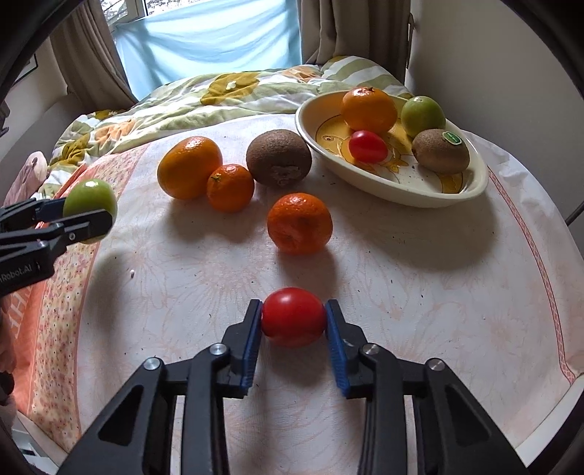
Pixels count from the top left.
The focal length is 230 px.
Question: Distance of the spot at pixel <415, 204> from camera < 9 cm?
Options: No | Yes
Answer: No

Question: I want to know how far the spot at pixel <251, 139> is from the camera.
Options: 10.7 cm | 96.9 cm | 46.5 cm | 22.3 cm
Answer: 22.3 cm

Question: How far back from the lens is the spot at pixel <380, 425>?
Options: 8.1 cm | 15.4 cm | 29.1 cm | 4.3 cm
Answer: 4.3 cm

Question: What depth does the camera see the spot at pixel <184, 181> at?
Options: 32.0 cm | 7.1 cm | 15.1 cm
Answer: 15.1 cm

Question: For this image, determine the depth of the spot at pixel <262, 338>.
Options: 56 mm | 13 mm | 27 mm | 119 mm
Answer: 119 mm

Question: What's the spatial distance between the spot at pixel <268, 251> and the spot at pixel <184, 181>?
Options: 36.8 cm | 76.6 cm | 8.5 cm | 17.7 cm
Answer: 8.5 cm

